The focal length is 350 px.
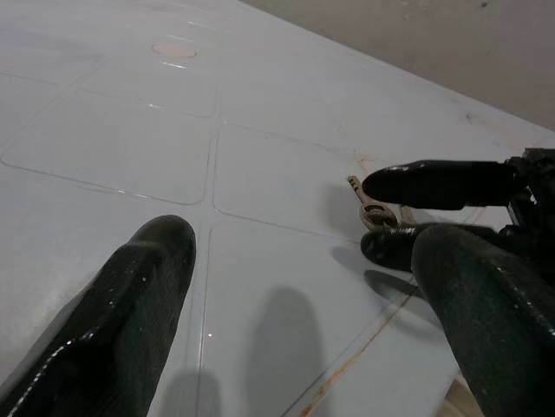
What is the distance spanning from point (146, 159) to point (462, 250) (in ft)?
0.589

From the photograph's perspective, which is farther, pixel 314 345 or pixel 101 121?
pixel 101 121

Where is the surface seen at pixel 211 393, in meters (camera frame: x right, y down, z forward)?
(-0.022, 0.058, 0.110)

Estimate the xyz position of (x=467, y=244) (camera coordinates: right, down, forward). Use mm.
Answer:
(43, 8, 81)

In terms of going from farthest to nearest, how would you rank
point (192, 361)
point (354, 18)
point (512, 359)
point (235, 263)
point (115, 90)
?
point (354, 18), point (115, 90), point (235, 263), point (192, 361), point (512, 359)

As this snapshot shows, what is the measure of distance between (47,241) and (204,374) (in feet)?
0.283

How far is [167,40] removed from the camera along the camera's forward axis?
1.380ft

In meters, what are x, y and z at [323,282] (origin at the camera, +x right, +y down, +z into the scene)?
(0.019, 0.034, 0.159)

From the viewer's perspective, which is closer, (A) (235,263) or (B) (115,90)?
(A) (235,263)

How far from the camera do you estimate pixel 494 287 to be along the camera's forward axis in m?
0.068

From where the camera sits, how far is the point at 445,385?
13.6 cm

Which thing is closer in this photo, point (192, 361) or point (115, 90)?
point (192, 361)

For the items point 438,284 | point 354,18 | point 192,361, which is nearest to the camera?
point 438,284

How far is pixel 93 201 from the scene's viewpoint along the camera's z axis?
168 mm

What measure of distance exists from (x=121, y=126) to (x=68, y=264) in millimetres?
126

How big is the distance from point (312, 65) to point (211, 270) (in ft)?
1.290

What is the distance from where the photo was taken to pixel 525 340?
61 millimetres

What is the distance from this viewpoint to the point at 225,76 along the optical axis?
356mm

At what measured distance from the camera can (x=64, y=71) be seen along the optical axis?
0.285m

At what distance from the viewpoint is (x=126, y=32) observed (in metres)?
0.415

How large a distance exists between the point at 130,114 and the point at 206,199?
11.0 centimetres

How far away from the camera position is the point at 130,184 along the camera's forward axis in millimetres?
185

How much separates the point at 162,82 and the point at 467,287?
302 millimetres
